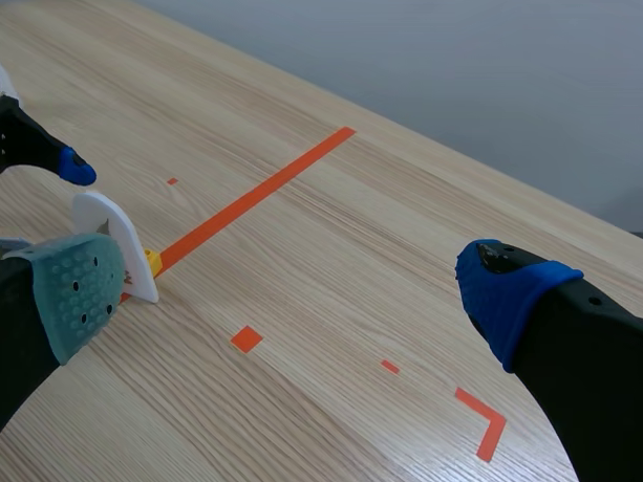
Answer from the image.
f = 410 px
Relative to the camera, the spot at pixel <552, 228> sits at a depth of 18.6 in.
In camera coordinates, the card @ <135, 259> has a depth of 12.6 in.
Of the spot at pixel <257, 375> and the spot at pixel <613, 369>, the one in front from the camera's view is the spot at pixel <613, 369>.
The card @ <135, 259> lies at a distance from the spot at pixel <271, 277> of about 4.7 in.
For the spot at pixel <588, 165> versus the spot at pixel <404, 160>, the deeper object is the spot at pixel <588, 165>.
